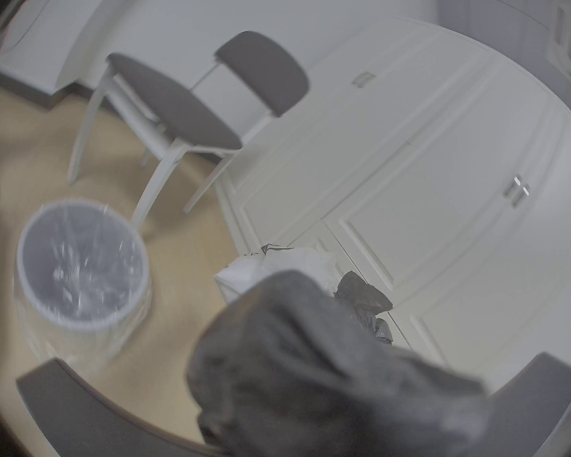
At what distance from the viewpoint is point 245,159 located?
98.8cm

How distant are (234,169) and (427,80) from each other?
1113 mm

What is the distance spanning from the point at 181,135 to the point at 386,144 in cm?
65.5

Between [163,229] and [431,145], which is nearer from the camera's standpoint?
[431,145]

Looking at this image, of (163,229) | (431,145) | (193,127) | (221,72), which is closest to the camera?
(193,127)

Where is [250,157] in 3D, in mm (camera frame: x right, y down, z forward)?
(-200, -399, 960)

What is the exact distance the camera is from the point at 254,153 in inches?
37.57

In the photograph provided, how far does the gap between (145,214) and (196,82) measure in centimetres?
54.7

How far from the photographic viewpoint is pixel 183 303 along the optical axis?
0.502m

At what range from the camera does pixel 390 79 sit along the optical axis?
0.573 metres

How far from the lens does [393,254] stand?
50.6 cm

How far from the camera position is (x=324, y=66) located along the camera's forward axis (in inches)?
31.25

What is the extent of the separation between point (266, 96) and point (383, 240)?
0.645 meters

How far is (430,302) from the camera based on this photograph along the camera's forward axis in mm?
416

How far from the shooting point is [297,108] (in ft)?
2.757

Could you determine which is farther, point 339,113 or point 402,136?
point 339,113

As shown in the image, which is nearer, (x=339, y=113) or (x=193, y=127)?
(x=193, y=127)

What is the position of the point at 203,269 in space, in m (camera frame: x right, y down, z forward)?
(-0.321, 0.162, 0.660)

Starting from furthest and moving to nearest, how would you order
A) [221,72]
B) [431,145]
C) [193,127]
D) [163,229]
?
[221,72], [163,229], [431,145], [193,127]

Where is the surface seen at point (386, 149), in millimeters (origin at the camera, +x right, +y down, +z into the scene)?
(372, -289, 561)

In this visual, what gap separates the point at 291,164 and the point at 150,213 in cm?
63.6

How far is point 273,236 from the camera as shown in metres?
0.773

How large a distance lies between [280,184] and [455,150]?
72.3cm
